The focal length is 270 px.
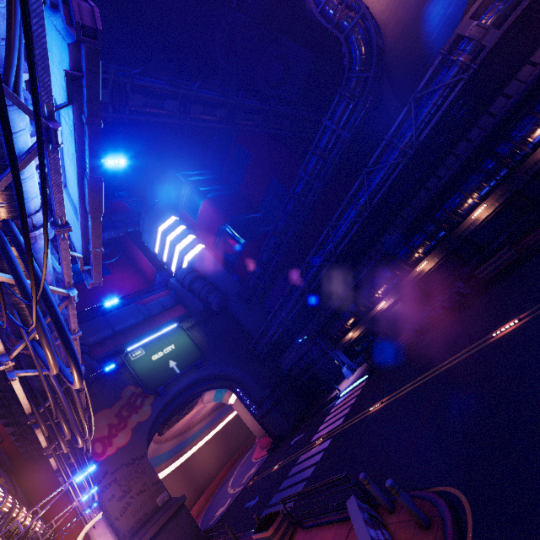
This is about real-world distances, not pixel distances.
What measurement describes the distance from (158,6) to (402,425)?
70.7 m

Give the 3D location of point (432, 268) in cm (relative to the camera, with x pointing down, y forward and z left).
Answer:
(-10, 2117, -1274)

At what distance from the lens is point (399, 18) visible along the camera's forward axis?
24297 mm

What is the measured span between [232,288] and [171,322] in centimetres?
976

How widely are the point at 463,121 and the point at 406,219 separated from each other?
6.85 meters

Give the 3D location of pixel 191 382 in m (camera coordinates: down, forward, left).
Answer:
(13.43, 32.19, 9.40)

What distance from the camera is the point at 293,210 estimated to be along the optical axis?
96.8 ft

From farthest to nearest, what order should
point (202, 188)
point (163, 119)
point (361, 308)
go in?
point (202, 188) > point (361, 308) > point (163, 119)

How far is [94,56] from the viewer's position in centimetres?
490

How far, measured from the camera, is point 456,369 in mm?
11109

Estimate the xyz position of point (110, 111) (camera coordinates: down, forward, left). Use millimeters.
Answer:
(-10327, 17625, 10437)

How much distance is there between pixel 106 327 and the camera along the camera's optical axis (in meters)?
33.0

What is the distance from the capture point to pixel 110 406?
86.6ft

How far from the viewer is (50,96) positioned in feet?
16.4

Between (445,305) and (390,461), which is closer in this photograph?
(390,461)

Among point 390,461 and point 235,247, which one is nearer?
point 390,461

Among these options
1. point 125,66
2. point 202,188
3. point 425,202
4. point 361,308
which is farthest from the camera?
point 125,66

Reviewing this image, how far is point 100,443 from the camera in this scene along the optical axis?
24.2m

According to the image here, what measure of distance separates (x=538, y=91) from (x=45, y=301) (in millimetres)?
23527

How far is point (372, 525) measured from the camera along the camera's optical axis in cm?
654

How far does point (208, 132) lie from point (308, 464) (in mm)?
67362

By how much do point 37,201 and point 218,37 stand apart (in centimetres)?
4843

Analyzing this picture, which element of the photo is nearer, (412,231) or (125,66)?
(412,231)
